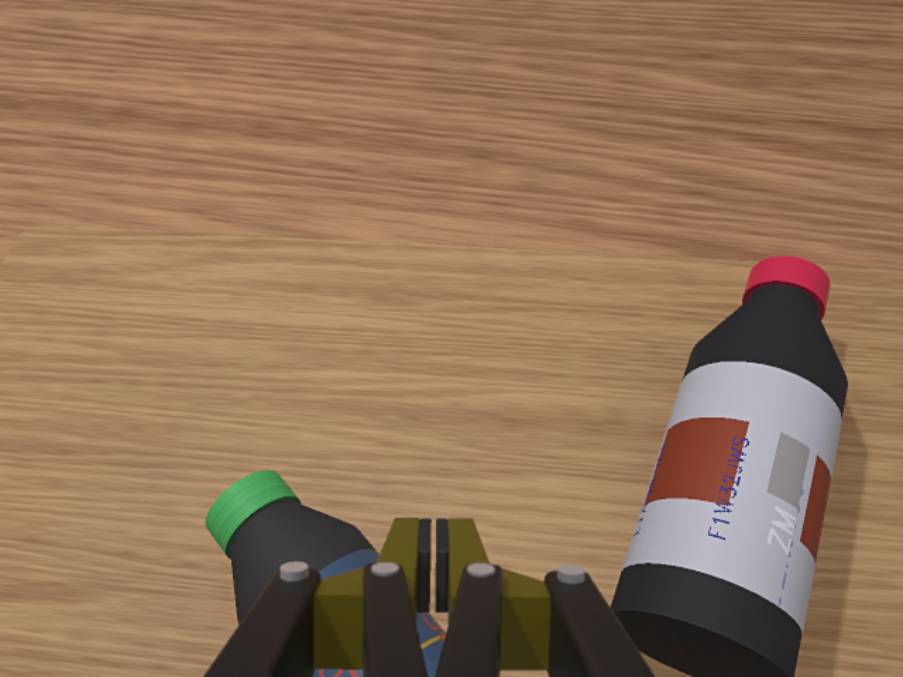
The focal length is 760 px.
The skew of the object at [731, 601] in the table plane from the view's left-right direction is 66°.
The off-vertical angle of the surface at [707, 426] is 54°.
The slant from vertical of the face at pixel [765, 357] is 79°.
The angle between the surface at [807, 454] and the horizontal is 32°.
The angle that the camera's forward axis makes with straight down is 34°.
